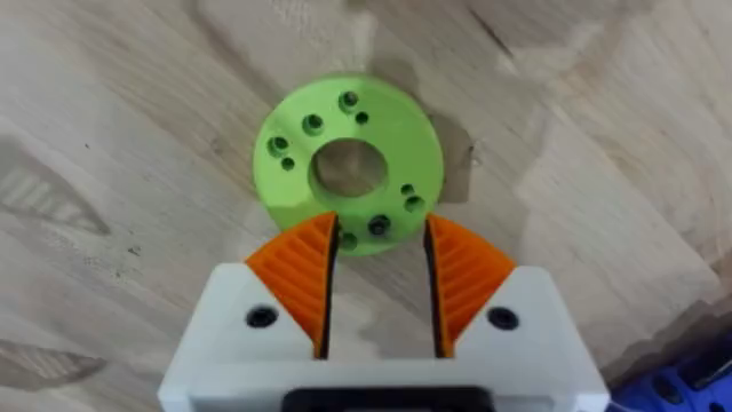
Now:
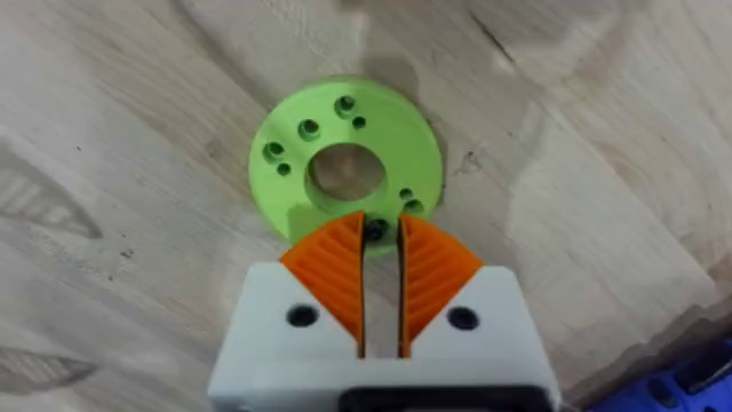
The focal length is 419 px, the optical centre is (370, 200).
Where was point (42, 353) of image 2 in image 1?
[51, 349]
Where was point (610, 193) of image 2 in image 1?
[611, 188]
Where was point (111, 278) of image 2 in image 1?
[119, 275]
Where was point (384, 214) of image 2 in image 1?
[386, 210]
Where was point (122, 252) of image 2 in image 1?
[130, 248]
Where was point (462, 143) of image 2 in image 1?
[463, 138]
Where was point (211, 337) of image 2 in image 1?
hidden
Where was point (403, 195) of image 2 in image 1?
[404, 190]
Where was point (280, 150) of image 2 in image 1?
[284, 145]
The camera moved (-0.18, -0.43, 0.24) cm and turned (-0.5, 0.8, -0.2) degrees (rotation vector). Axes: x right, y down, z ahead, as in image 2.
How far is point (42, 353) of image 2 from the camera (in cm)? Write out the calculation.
Match in image 1: (51, 349)
Lens distortion: small
Corrected for the turn = (51, 349) rotated by (0.5, -0.8, 0.2) degrees = (42, 345)
Disparity in y = 345 - 353 = -8 px, too small to triangulate
Depth by eye ≈ 26.1 cm
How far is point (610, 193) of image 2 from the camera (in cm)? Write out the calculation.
Match in image 1: (611, 188)
Lens distortion: small
Corrected for the turn = (611, 188) rotated by (0.5, -0.8, 0.2) degrees = (603, 185)
Disparity in y = 185 - 193 = -8 px, too small to triangulate
Depth by eye ≈ 21.5 cm
